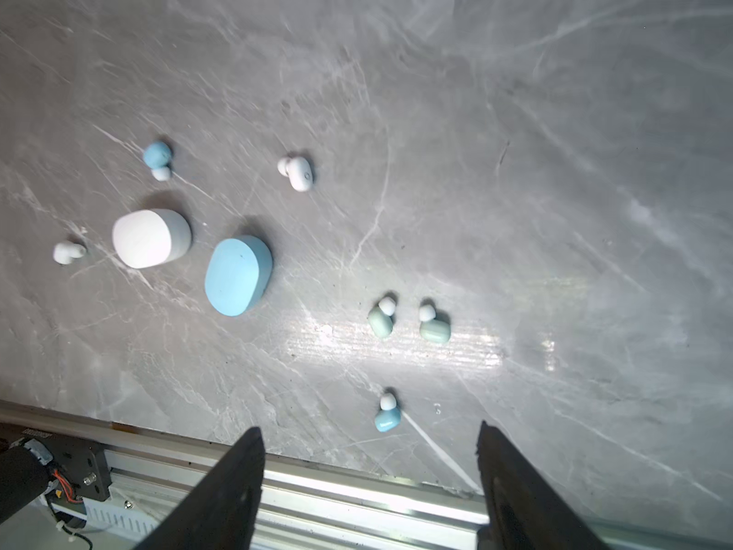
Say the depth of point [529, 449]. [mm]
226 millimeters from the camera.

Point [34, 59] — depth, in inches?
It's 10.4 inches away.

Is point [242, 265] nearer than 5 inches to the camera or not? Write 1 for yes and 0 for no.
0

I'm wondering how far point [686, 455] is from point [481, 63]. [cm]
Approximately 26.6 centimeters.

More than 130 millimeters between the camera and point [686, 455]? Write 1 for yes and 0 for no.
1

